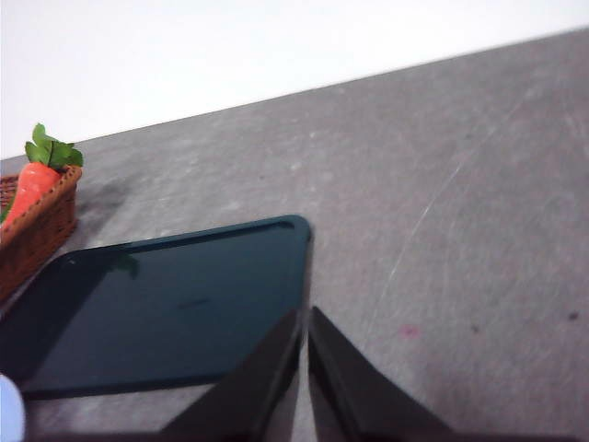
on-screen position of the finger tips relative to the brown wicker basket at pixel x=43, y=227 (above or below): below
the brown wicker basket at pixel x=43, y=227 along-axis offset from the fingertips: 28.5cm
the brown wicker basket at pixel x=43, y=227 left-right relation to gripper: left
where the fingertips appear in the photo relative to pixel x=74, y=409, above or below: above
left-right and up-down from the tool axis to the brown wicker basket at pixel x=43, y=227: left by 26.0cm and down by 8.7cm
